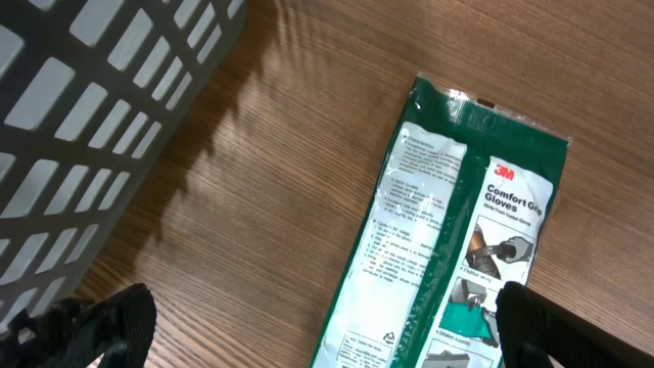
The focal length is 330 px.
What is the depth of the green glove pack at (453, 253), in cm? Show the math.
Actual size ≈ 12.9 cm
Opposite edges: (363, 221), (526, 280)
Size in the image = √((526 − 363)² + (280 − 221)²) = 173 px
Distance = focal length × actual size / size in the image = 330 × 12.9 / 173 = 24.6 cm
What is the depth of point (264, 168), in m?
0.257
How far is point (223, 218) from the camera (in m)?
0.252
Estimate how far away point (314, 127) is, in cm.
26.2
